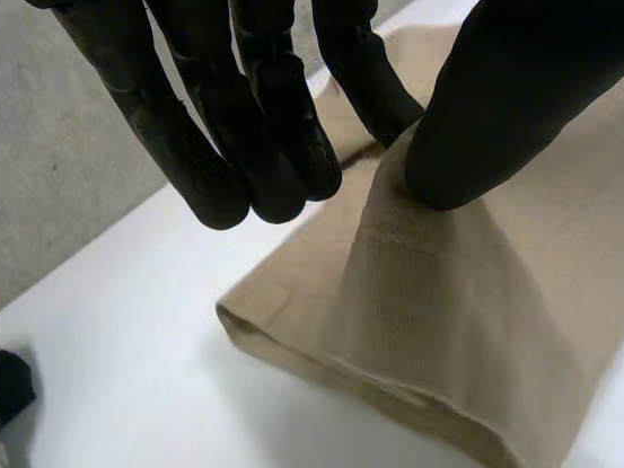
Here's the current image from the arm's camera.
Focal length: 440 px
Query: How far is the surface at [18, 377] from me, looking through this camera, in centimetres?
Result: 35.8 cm
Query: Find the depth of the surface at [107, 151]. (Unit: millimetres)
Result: 589 mm
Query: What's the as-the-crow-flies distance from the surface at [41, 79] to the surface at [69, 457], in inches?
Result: 17.7 in
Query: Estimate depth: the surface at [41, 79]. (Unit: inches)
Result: 21.0 in
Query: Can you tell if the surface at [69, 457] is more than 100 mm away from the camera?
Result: Yep
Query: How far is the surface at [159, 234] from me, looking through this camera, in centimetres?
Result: 49.3 cm
